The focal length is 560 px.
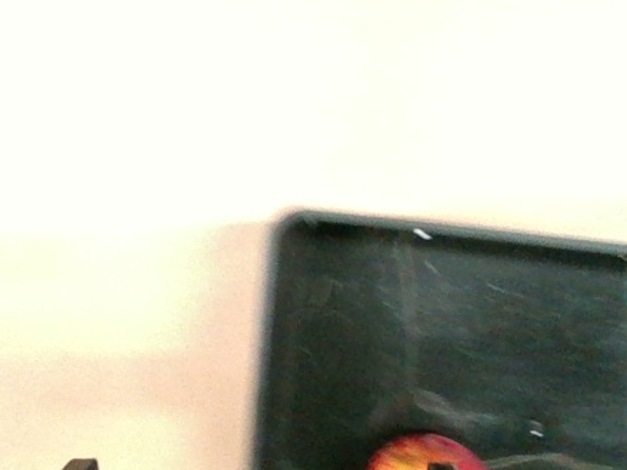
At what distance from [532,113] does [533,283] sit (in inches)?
3.71

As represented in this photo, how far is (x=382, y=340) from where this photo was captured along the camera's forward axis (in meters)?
0.325

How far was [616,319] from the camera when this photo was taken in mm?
315

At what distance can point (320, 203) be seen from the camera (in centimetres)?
32.2

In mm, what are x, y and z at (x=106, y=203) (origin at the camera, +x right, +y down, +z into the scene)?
(-124, -18, 330)

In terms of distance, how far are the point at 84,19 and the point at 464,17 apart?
0.694 feet

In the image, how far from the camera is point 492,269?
0.317 metres

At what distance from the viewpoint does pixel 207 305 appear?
0.332m

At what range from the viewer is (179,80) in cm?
32.1

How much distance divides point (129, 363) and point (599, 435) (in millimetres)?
288

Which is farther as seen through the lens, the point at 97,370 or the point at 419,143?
the point at 97,370

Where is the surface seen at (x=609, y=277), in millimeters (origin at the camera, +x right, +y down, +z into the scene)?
(166, 25, 313)

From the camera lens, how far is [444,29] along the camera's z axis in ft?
1.018

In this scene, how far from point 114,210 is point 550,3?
268 mm

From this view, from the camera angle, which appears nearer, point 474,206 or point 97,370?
point 474,206

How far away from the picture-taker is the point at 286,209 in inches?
12.74

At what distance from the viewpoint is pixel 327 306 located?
12.81 inches

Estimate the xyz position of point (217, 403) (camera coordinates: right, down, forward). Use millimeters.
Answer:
(-60, 106, 337)

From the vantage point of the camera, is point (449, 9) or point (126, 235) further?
point (126, 235)

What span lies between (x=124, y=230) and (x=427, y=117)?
0.188 metres

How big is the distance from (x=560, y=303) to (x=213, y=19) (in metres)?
0.253
